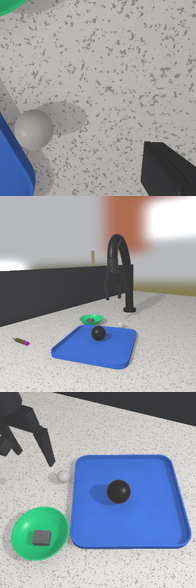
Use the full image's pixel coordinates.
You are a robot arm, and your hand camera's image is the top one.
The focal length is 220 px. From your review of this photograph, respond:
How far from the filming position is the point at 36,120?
0.672 feet

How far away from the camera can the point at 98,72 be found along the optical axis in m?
0.23

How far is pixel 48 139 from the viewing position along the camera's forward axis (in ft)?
0.70

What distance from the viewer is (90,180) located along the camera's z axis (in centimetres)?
27.5

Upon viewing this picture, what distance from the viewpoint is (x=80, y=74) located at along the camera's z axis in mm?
226

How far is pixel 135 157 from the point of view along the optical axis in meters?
0.27

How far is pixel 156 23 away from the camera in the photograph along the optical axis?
0.713ft

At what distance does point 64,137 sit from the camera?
0.25m

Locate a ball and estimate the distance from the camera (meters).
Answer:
[34,129], 0.201 meters
